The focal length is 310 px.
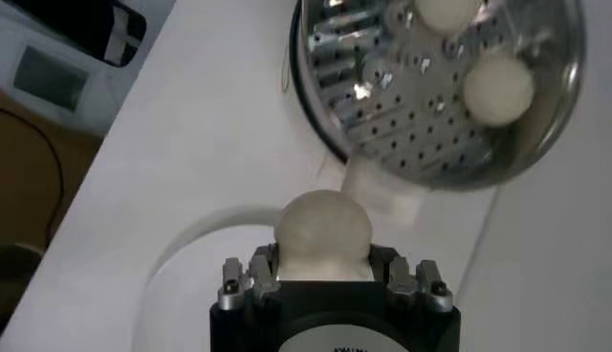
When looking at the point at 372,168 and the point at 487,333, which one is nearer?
the point at 372,168

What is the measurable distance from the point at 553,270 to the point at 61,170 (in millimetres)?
1293

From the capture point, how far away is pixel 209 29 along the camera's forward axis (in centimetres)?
45.7

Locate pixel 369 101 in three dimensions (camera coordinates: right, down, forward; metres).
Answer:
(0.067, -0.084, 0.348)

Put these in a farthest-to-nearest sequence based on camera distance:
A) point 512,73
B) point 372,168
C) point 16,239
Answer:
point 16,239 > point 512,73 > point 372,168

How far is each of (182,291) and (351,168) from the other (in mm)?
304

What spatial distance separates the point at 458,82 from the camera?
370mm

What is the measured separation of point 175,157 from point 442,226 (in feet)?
1.43

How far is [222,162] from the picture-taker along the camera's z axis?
45.8 centimetres

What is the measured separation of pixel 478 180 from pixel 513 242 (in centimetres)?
33.7

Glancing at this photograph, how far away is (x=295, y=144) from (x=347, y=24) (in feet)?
0.63

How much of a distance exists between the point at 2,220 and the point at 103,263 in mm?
977

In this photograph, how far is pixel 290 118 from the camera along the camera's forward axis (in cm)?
47.9

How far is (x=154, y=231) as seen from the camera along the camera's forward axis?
43.8 centimetres

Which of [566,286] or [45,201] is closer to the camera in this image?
[566,286]

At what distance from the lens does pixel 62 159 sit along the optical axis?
3.181 feet

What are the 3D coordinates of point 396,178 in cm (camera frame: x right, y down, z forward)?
(8.1, 0.1, 29.0)

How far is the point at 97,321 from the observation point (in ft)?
1.38

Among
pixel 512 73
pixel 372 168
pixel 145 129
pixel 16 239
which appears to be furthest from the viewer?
pixel 16 239

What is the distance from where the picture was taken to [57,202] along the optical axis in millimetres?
1070

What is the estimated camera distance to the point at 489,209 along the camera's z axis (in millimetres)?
544

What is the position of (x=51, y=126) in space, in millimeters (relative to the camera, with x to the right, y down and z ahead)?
(-764, -150, 917)
